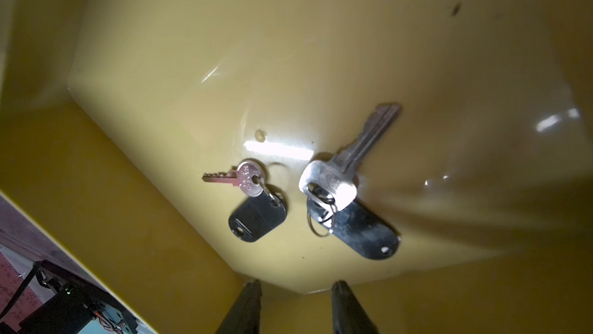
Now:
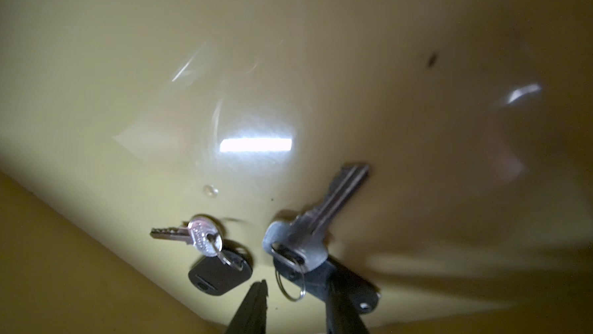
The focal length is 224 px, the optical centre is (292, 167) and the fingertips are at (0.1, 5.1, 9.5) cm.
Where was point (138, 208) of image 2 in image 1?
[196, 154]
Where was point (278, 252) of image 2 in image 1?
[313, 193]
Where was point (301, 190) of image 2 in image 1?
[337, 132]
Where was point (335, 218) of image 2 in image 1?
[366, 157]
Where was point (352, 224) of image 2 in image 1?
[379, 165]
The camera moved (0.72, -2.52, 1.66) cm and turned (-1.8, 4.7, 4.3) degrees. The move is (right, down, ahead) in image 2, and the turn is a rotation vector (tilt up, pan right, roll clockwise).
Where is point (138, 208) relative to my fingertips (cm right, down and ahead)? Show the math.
Match in image 1: (196, 154)
Lens distortion: small
Corrected for the turn = (196, 154) rotated by (1.8, -4.7, -4.3) degrees = (172, 155)
Disparity in y = 155 - 208 = -53 px
Pixels from centre = 155 - 167 = -12 px
Depth = (focal length · move down - pixels from centre · move ahead) / disparity = (224 · (-2.52) - (-12) · 1.66) / (-53) = (-564.48 - (-19.92)) / (-53) = -544.56 / (-53) = 10.3 cm
Right of the camera = (x - centre x) · depth / focal length = (138 - 292) · 10.3 / 224 = -7.1 cm
Down from the camera = (y - centre y) · depth / focal length = (208 - 167) · 10.3 / 224 = 1.9 cm
Offset = (right, down, depth) - fingertips = (-7.1, 1.9, 10.3) - (0.1, 5.1, 9.5) = (-7.2, -3.2, 0.8) cm
Is that point where the fingertips would close? no
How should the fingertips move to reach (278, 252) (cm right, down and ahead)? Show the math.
Match in image 1: (313, 193)
Lens distortion: small
Corrected for the turn = (313, 193) rotated by (1.8, -4.7, -4.3) degrees = (296, 185)
Disparity in y = 185 - 252 = -67 px
Pixels from centre = 185 - 167 = 18 px
Depth = (focal length · move down - pixels from centre · move ahead) / disparity = (224 · (-2.52) - 18 · 1.66) / (-67) = (-564.48 - 29.88) / (-67) = -594.36 / (-67) = 8.9 cm
Right of the camera ≈ -0.5 cm
Down from the camera ≈ 3.1 cm
Offset = (right, down, depth) - fingertips = (-0.5, 3.1, 8.9) - (0.1, 5.1, 9.5) = (-0.6, -2.0, -0.6) cm
Is that point where the fingertips would close? no
